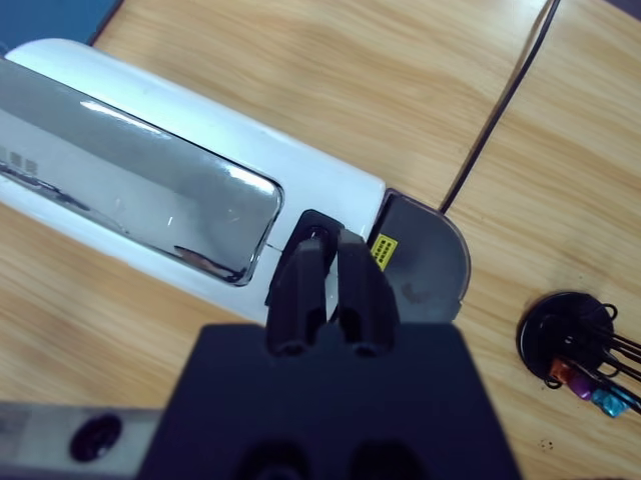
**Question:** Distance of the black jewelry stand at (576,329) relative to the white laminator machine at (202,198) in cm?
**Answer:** Around 40.8cm.

